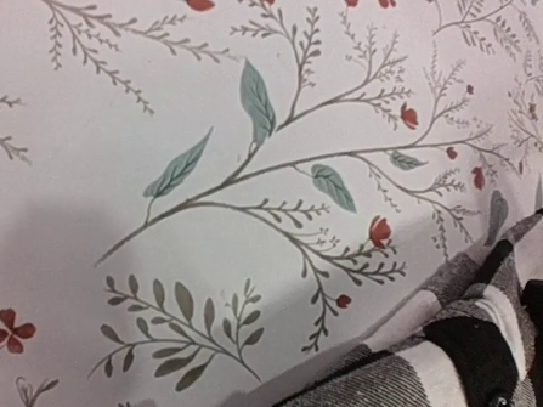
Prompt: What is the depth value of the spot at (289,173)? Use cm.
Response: That's 13.6 centimetres.

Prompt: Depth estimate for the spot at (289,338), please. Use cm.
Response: Roughly 13.1 centimetres from the viewpoint.

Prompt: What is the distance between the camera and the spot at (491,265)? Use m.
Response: 0.153 metres or so.

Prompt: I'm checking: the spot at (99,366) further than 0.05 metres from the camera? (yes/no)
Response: yes

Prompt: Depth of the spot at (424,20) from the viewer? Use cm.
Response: Roughly 18.5 centimetres from the viewpoint.

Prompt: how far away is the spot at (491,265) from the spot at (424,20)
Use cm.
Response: Somewhere around 12.0 centimetres.

